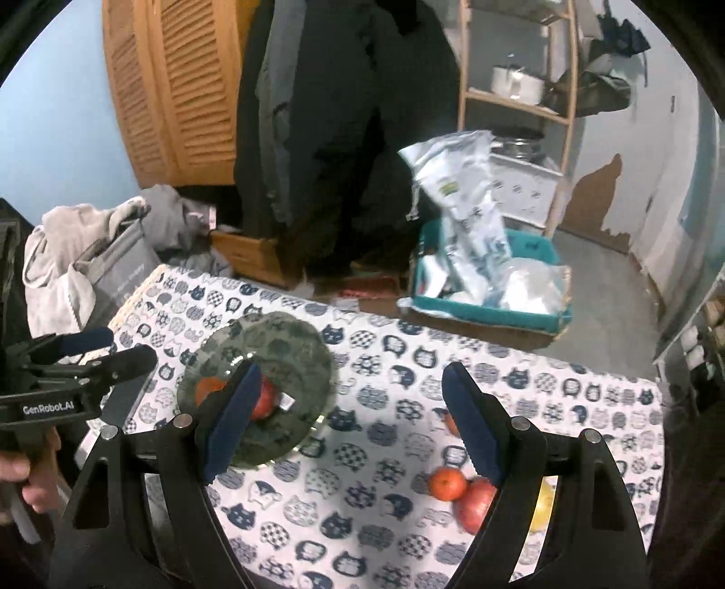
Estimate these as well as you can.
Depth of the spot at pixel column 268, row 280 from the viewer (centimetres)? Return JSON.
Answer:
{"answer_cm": 100.8}
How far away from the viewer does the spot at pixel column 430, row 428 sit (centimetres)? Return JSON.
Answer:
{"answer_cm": 33.1}
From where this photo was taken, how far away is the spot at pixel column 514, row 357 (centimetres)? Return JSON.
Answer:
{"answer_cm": 37.0}
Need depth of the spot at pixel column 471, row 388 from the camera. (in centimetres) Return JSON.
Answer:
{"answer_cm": 8.9}
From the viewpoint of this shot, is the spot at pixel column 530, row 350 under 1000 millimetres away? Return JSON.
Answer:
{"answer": true}
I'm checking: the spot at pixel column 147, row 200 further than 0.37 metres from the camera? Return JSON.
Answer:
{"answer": true}
